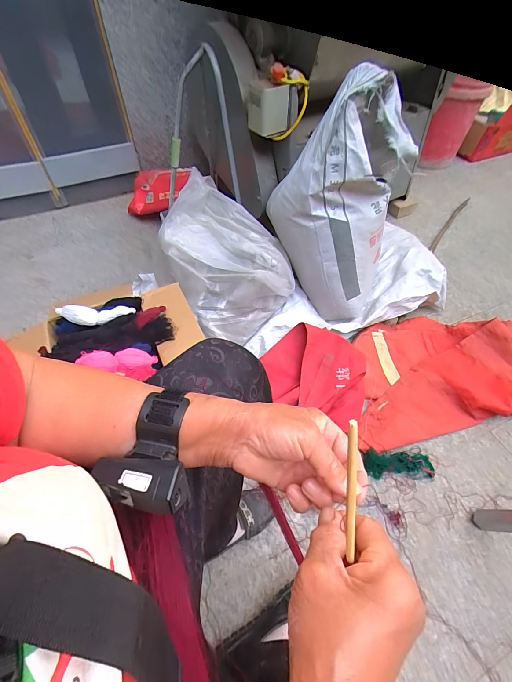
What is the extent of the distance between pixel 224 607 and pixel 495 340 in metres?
0.930

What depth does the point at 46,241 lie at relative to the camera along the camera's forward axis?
47.48 inches

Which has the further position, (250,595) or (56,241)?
(56,241)

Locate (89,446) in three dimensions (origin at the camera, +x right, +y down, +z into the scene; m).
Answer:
(-0.132, 0.084, 0.257)

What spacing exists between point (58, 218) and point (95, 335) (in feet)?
2.843

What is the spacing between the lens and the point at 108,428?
25.8 centimetres

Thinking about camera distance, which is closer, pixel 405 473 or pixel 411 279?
pixel 405 473

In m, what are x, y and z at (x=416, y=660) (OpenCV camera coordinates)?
(0.280, 0.558, 0.565)

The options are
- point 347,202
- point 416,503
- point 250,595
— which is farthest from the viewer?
point 347,202

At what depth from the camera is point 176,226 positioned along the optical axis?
809 millimetres

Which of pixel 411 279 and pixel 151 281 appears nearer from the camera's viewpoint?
pixel 411 279

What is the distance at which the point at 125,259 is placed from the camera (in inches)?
45.83

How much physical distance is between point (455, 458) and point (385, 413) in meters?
0.185

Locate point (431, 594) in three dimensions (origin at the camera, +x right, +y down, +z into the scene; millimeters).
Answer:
(335, 485, 618)

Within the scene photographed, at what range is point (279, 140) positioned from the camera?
2.986 ft

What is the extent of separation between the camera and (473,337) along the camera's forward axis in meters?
0.925

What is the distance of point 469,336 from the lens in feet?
3.051

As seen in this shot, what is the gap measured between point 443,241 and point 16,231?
1.657m

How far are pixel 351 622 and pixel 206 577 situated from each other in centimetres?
57.6

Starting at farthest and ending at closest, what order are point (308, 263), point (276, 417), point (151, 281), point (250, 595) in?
point (151, 281) → point (308, 263) → point (250, 595) → point (276, 417)

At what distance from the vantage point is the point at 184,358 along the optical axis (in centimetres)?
42.4

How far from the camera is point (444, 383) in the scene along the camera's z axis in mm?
846

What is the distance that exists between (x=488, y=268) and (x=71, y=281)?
5.001 feet
